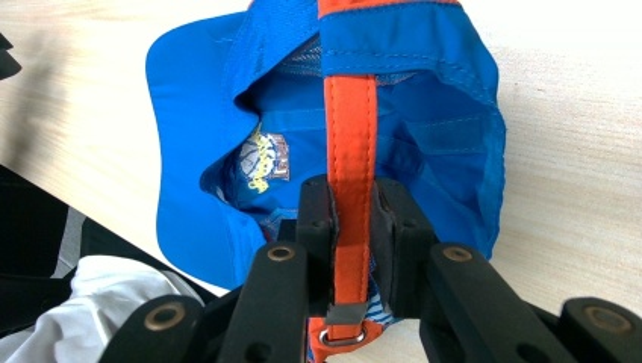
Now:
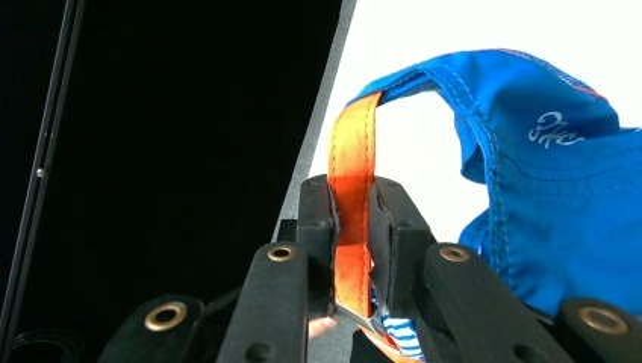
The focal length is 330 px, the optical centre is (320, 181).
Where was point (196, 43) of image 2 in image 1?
out of view
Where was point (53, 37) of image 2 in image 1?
out of view
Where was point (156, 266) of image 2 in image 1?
out of view
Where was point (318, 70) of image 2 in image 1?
out of view
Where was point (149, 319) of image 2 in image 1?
on the gripper
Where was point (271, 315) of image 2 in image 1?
on the gripper
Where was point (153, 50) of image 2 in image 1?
out of view
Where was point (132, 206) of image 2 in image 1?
out of view
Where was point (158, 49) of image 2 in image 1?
out of view
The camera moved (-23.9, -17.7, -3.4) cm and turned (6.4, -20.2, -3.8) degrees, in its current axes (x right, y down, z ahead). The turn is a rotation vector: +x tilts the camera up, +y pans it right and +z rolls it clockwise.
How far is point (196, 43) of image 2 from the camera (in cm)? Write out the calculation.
In image 1: out of view, so can't triangulate
Depth ≈ 106.1 cm
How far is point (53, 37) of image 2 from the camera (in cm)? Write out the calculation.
In image 1: out of view, so can't triangulate
Depth ≈ 85.7 cm
